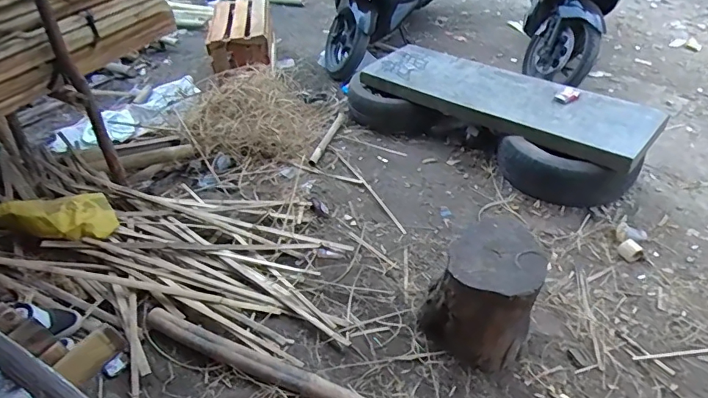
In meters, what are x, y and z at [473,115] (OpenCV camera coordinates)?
(0.588, -0.414, 2.391)

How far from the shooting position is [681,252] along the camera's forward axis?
178.2 cm

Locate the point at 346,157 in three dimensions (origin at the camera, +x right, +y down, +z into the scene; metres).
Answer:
(-0.034, -0.201, 2.331)

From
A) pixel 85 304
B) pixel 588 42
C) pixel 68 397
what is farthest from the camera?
pixel 588 42

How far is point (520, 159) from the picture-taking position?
2036mm

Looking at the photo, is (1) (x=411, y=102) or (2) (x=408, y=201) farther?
(1) (x=411, y=102)

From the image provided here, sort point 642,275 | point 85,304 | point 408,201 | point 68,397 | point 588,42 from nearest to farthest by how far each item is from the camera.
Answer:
1. point 68,397
2. point 85,304
3. point 642,275
4. point 408,201
5. point 588,42

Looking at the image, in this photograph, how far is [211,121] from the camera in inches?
93.42

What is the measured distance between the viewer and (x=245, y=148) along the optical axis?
2.294 meters

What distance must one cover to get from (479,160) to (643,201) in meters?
0.689

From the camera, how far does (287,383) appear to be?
1.324 meters

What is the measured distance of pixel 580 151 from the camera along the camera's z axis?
186.6 cm

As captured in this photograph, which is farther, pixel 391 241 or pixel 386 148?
pixel 386 148

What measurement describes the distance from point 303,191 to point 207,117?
2.169 ft

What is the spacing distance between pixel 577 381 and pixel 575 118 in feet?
3.568

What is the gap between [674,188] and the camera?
6.693ft

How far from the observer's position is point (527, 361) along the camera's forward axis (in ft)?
4.754

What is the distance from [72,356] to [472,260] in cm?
93.7

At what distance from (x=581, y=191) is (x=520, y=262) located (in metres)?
0.854

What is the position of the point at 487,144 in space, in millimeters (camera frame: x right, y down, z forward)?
(627, -256, 2272)

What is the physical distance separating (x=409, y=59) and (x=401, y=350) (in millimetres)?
1609

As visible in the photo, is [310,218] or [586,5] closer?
[310,218]

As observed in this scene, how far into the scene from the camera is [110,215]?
5.482 ft
